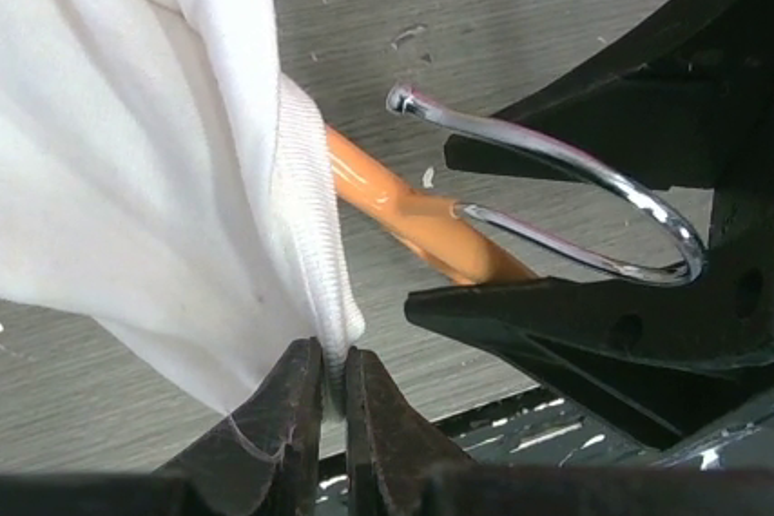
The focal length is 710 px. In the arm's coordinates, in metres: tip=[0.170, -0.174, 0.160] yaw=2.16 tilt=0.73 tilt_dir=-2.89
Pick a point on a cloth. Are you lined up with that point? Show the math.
Cloth: pixel (28, 102)
Spot straight below the gripper: (330, 358)
Error right in the image ~ -0.066 m
Error up in the image ~ 0.055 m
Image right, in the arm's axes = (cos(yaw), sin(yaw)) = (cos(2.16), sin(2.16)) = (-0.556, 0.831)
Image up, in the arm's axes = (-sin(yaw), cos(yaw)) = (-0.831, -0.556)
Move = error right * image right + error up * image up = -0.066 * (-0.556, 0.831) + 0.055 * (-0.831, -0.556) = (-0.009, -0.085) m
Goal = tip + move = (0.170, -0.174) + (-0.009, -0.085) = (0.161, -0.259) m
Distance to move = sqrt((-0.009)**2 + (-0.085)**2) = 0.085 m
Lined up (within 0.02 m)? 0.085 >= 0.02, so no
